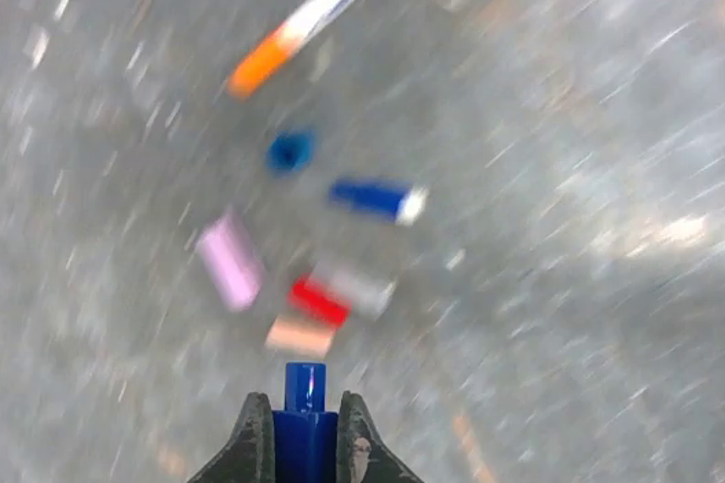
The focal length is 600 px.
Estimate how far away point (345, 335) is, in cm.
30.3
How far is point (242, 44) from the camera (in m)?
0.269
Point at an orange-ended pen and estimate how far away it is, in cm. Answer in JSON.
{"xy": [285, 44], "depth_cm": 25.8}
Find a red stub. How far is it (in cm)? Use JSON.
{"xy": [310, 299], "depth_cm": 29.4}
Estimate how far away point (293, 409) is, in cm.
12.7
